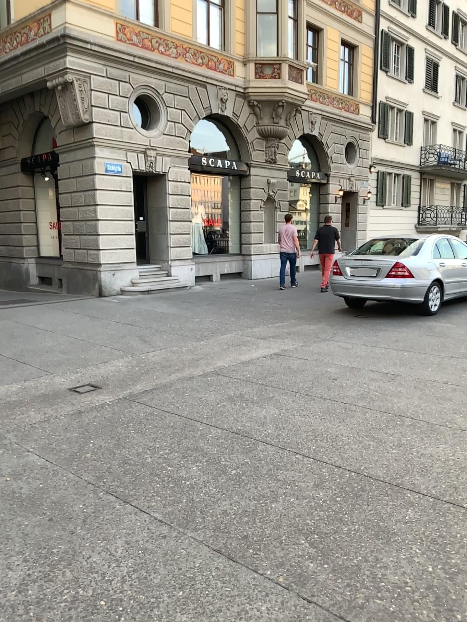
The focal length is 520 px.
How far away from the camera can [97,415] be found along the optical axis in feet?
13.9

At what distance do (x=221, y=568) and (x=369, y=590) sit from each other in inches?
24.8

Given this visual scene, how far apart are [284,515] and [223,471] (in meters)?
0.61

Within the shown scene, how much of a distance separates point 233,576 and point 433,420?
2.31 meters

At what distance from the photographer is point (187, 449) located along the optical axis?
11.6 feet

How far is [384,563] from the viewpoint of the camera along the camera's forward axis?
7.52 ft

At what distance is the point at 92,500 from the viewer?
9.48 feet

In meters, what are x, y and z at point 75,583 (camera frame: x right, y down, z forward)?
(-0.68, 1.17, 2.22)

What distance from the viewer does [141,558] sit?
2359 mm

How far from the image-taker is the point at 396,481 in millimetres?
3031

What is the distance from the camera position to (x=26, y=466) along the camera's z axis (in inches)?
132

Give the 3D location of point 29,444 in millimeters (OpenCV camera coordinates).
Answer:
(-1456, 962, 3682)

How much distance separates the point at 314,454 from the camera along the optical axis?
11.2 ft

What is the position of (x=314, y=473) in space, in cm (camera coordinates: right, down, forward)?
(48, 100, 315)

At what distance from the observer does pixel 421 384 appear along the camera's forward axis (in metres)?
4.83
